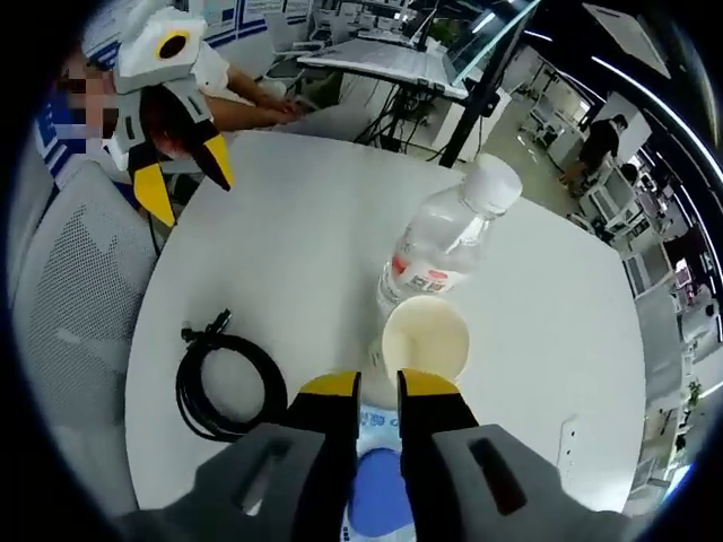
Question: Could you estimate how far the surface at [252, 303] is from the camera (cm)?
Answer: 21.3 cm

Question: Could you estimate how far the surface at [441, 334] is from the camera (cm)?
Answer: 17.5 cm

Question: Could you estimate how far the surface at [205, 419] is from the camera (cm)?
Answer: 13.9 cm

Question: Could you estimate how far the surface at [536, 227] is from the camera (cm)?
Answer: 39.1 cm

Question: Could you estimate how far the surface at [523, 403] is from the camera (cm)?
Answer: 21.8 cm

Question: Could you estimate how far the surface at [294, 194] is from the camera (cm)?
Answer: 28.8 cm

